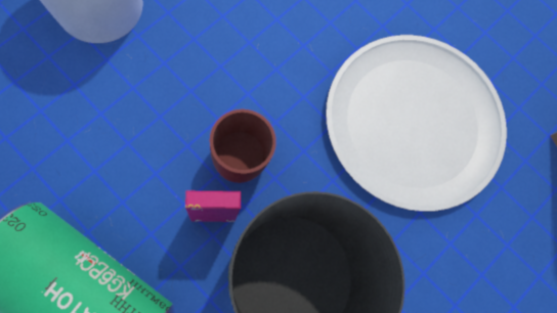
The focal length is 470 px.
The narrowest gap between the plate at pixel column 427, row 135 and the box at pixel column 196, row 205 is 9 centimetres.
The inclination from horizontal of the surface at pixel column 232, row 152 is 0 deg.
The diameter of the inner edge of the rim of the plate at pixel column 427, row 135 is 14 centimetres.
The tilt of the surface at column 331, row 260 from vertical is 90 deg.
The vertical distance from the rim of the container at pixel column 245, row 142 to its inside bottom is 4 centimetres.
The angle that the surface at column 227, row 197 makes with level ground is 2 deg.
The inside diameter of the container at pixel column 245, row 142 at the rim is 4 centimetres.
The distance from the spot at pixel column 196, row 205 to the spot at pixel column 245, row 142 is 10 centimetres.
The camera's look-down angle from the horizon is 74 deg.
